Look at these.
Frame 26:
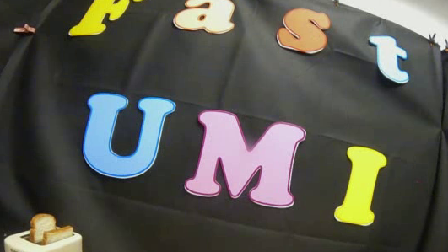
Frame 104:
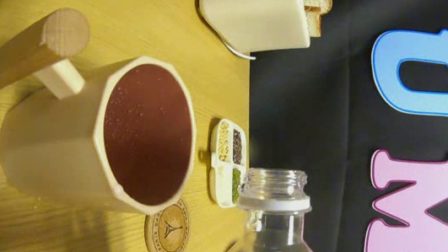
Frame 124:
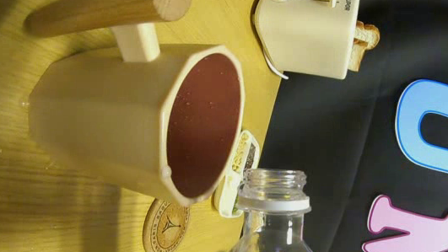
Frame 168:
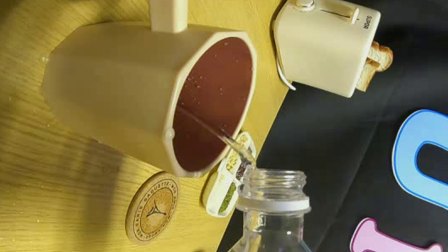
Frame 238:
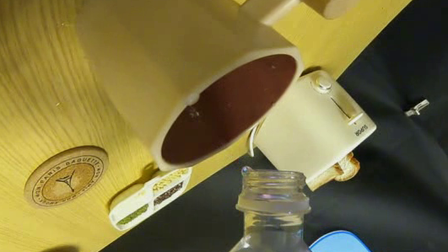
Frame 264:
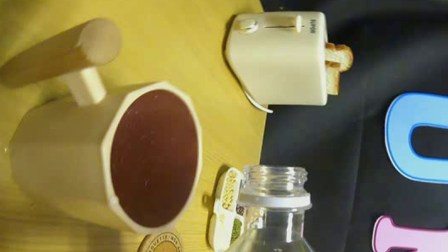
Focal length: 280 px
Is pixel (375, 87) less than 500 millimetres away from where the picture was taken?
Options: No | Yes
No
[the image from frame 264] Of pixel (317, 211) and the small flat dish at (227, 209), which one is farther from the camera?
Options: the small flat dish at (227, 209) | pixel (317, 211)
pixel (317, 211)
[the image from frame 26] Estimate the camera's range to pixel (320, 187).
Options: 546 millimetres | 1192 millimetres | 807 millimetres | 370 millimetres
807 millimetres
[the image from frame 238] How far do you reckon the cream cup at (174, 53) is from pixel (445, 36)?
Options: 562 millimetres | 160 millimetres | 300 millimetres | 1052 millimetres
1052 millimetres
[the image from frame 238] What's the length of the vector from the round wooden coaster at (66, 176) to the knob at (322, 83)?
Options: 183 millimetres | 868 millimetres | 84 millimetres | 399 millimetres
399 millimetres
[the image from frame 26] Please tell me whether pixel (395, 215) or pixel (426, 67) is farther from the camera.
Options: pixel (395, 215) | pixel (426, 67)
pixel (426, 67)
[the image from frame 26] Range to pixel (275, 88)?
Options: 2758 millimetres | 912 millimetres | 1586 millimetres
912 millimetres
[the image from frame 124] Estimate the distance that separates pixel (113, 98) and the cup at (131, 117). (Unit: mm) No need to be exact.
13 millimetres
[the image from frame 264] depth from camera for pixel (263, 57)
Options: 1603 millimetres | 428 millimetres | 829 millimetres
428 millimetres
